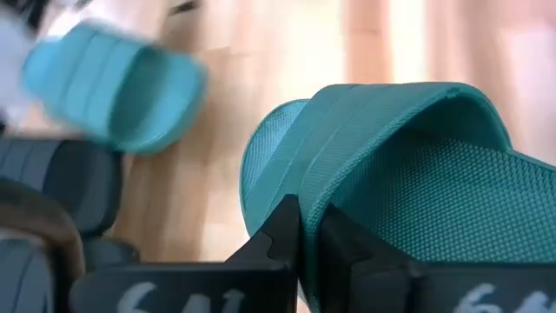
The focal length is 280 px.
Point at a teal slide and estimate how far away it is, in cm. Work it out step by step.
Location: (118, 87)
Opposite edges: (93, 138), (129, 37)
Apparent size = √((129 − 93)² + (138 − 37)²) = 107 px
Real size ≈ 9.6 cm
Distance = focal length × real size ÷ apparent size = 280 × 9.6 ÷ 107 = 25.1 cm
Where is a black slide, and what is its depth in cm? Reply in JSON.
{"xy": [70, 169], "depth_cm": 24.8}
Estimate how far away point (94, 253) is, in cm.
23.0
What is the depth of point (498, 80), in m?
0.224
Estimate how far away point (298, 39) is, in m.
0.304
